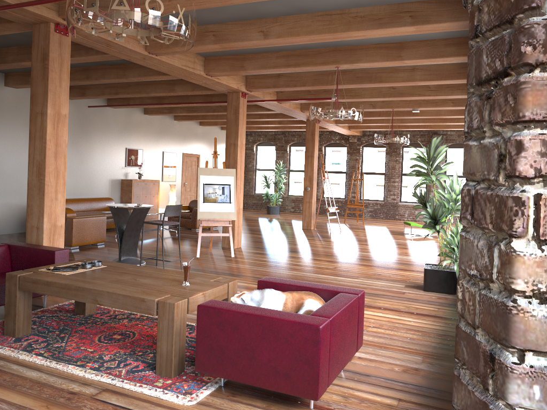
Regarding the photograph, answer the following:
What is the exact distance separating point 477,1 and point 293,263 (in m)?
7.50

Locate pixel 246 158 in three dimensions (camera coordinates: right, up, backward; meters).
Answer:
(-1.13, 1.91, -19.62)

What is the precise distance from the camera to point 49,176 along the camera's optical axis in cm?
537

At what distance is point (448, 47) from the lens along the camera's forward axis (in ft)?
20.5

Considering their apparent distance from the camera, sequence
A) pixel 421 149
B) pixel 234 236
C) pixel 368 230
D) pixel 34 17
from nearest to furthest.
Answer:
pixel 34 17, pixel 234 236, pixel 368 230, pixel 421 149

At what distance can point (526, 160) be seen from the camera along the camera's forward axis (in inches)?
25.3

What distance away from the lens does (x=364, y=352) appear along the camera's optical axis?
13.4ft

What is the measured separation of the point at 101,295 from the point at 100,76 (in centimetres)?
630

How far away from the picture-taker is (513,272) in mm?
662

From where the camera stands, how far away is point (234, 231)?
9385 millimetres

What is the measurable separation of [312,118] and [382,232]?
7298 mm

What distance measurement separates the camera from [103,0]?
264 cm

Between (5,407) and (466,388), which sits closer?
(466,388)

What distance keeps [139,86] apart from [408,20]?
682 cm

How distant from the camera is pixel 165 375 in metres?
3.41

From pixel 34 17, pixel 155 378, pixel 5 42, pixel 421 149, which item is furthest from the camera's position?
pixel 421 149

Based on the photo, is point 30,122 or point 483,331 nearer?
point 483,331

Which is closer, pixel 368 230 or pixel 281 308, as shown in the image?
pixel 281 308

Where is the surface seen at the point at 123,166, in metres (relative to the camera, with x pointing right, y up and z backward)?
(-4.18, 1.09, -13.30)

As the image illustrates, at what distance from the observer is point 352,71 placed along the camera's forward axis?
8271 millimetres

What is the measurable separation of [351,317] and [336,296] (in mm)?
193

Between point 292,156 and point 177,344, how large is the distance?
1588 centimetres

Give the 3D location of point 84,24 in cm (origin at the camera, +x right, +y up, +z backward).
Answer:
(-128, 122, -317)
